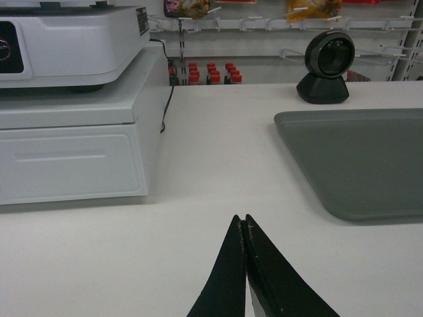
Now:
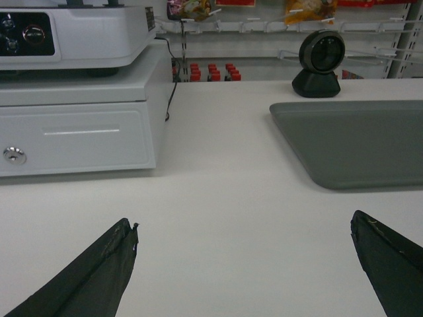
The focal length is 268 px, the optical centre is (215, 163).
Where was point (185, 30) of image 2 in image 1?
[183, 28]
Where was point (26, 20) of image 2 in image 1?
out of view
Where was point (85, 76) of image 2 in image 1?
[66, 92]
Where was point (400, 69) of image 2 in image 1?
[406, 67]
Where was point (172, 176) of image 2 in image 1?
[166, 202]
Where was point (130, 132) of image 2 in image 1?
[117, 157]
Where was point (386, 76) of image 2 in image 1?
[392, 76]
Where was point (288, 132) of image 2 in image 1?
[295, 146]
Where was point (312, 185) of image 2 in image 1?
[325, 214]
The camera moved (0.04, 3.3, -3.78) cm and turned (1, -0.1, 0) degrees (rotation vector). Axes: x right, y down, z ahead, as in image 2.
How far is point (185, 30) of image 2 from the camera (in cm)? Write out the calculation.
Same point in image 1: (183, 28)
Lens distortion: small
Without the rotation = (183, 28) rotated by (-1, 0.1, 0) degrees = (184, 34)
Disparity in y = 34 − 30 = 4 px, too small to triangulate
Depth by eye ≈ 106.9 cm
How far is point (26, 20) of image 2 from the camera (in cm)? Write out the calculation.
Same point in image 1: out of view, so can't triangulate
Depth by eye ≈ 23.9 cm
